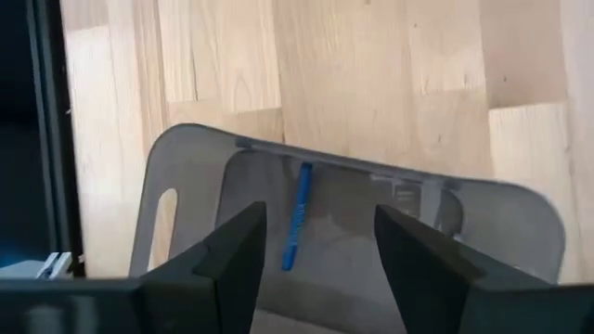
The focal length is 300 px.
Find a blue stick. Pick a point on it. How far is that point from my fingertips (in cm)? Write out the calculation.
Where the fingertips would meet: pixel (324, 216), depth ~ 10.9 cm
Blue stick: pixel (297, 227), depth ~ 22.0 cm
Forward = object depth - fingertip depth = 22.0 - 10.9 = 11.1 cm
Right of the fingertips ~ -0.9 cm
Down from the fingertips ~ 2.7 cm
Distance = sqrt(forward**2 + right**2 + down**2) = sqrt(11.1**2 + (-0.9)**2 + 2.7**2) = 11.5 cm
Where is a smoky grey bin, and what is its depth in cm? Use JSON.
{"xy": [520, 231], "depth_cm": 13.9}
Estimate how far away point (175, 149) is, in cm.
15.9
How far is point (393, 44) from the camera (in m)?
0.207
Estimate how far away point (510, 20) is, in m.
0.194
